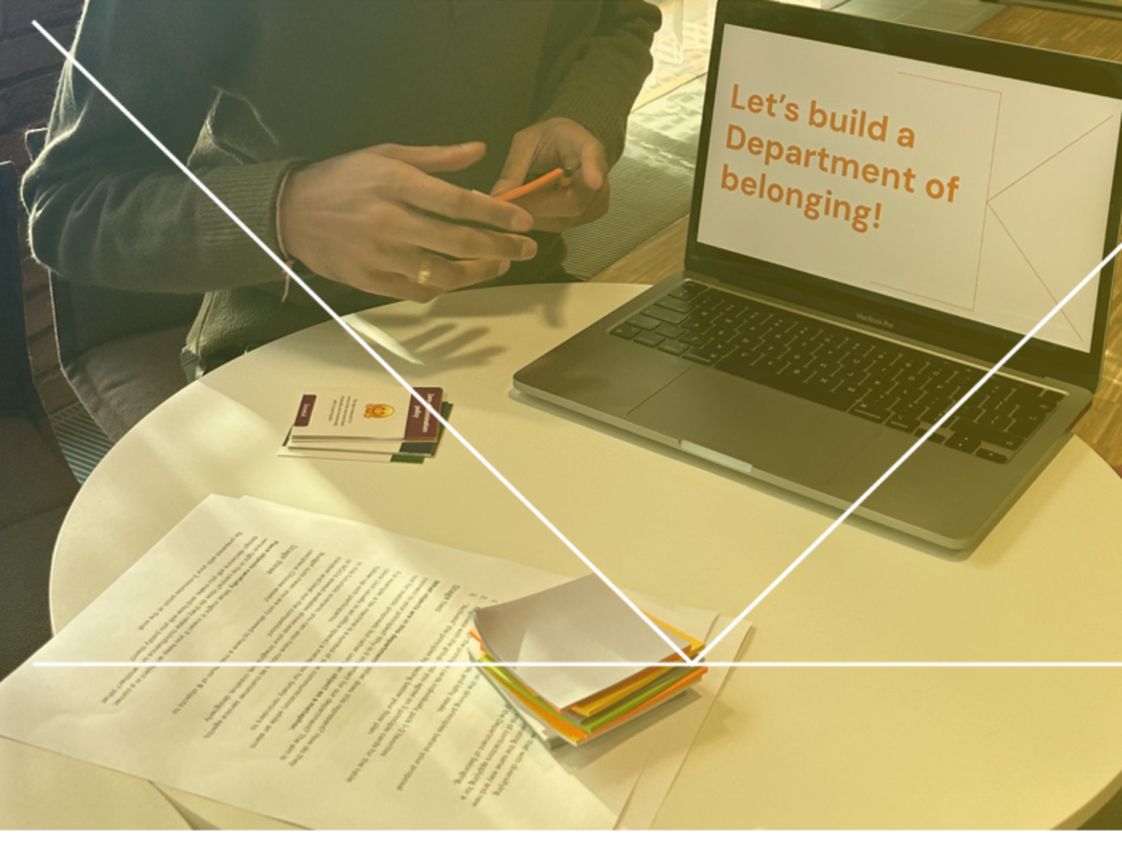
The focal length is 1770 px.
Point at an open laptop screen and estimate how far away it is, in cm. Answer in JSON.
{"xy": [911, 180], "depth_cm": 114.7}
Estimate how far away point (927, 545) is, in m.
1.01
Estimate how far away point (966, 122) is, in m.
1.12
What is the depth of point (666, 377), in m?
1.13
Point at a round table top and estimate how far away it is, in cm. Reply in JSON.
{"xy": [721, 563], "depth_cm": 100.3}
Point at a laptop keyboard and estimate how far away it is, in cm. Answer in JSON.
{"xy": [840, 367], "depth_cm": 113.5}
